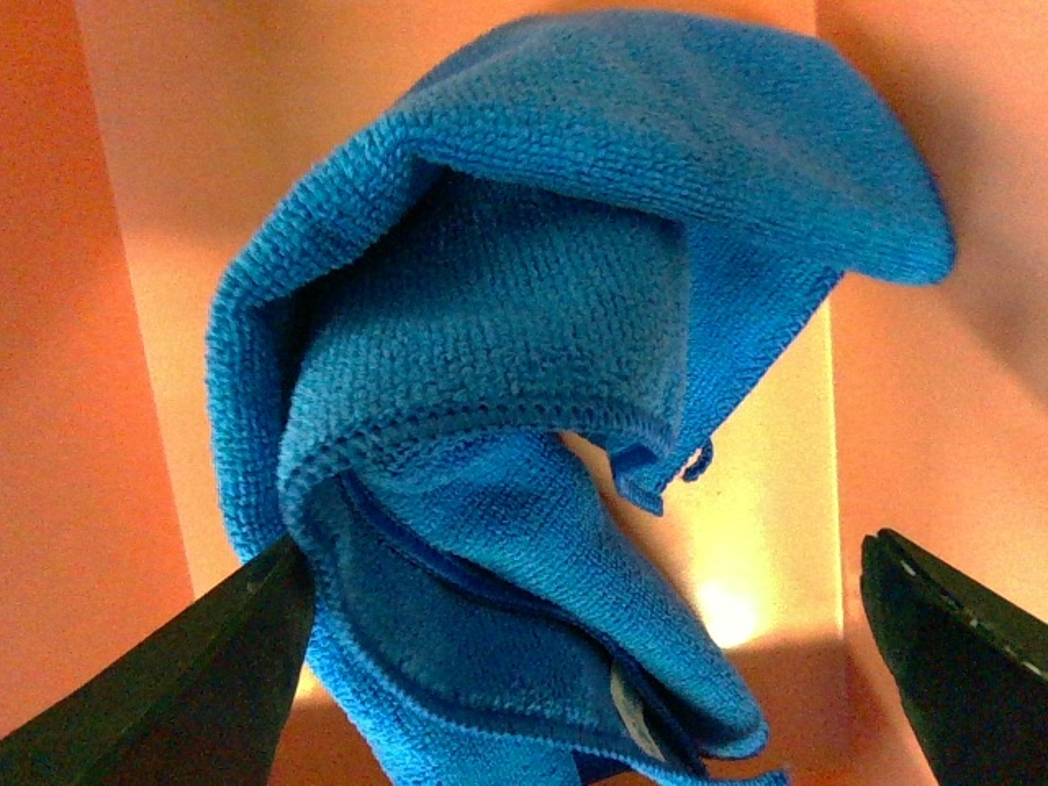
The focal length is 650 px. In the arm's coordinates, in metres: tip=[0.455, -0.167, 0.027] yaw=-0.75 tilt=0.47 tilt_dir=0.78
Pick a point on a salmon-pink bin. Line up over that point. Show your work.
Salmon-pink bin: pixel (133, 326)
Where the gripper would land: (549, 477)
Error right in the image ≈ -0.134 m
Error up in the image ≈ 0.038 m
Image right, in the arm's axes = (cos(yaw), sin(yaw)) = (cos(-0.75), sin(-0.75)) = (0.732, -0.682)
Image up, in the arm's axes = (-sin(yaw), cos(yaw)) = (0.682, 0.732)
Move = error right × image right + error up × image up = -0.134 × (0.732, -0.682) + 0.038 × (0.682, 0.732) = (-0.072, 0.119) m
Goal = tip + move = (0.455, -0.167) + (-0.072, 0.119) = (0.383, -0.048) m
Length of the move = √((-0.072)² + 0.119²) = 0.139 m
Lined up before moving (within 0.02 m)? 0.139 ≥ 0.02, so no
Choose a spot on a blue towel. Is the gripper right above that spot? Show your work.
Blue towel: pixel (542, 377)
Where the gripper would land: (549, 477)
Error right in the image ≈ -0.006 m
Error up in the image ≈ 0.026 m
Image right, in the arm's axes = (cos(yaw), sin(yaw)) = (cos(-0.75), sin(-0.75)) = (0.732, -0.682)
Image up, in the arm's axes = (-sin(yaw), cos(yaw)) = (0.682, 0.732)
Move = error right × image right + error up × image up = -0.006 × (0.732, -0.682) + 0.026 × (0.682, 0.732) = (0.013, 0.023) m
Goal = tip + move = (0.455, -0.167) + (0.013, 0.023) = (0.468, -0.144) m
Length of the move = √(0.013² + 0.023²) = 0.026 m
Lined up (within 0.02 m)? 0.026 ≥ 0.02, so no
